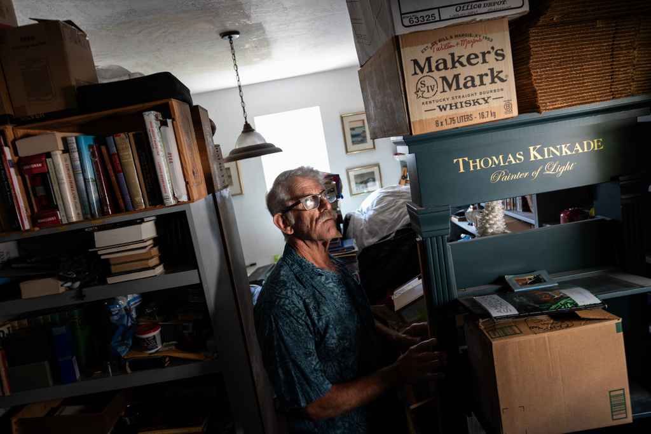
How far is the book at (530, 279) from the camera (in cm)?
126.4
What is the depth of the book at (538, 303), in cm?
114.9
